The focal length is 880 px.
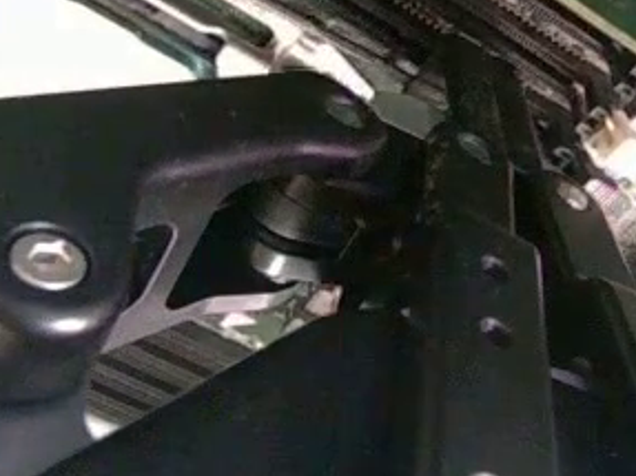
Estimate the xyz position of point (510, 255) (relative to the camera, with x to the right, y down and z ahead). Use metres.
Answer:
(0.021, 0.002, 0.095)

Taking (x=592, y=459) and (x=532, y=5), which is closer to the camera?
(x=592, y=459)

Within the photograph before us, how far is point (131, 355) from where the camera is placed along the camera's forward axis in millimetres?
222

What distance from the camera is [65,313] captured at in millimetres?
70

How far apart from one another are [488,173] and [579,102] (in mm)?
50

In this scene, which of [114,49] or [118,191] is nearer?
[118,191]

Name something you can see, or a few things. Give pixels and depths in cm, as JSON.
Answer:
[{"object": "cpu", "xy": [56, 40], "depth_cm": 15.9}]

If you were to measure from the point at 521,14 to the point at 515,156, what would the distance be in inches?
1.46

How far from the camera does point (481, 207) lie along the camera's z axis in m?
0.107

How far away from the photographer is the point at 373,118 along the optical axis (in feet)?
0.383

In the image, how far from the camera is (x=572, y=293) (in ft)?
0.332

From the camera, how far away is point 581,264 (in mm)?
105

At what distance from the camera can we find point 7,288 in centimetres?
7.0

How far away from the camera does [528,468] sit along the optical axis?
0.228 ft

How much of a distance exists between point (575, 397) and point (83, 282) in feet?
0.163

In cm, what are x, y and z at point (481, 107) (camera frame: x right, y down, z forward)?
(2.6, -2.1, 13.7)

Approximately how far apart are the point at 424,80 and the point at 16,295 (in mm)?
96

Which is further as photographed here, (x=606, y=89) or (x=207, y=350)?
(x=207, y=350)
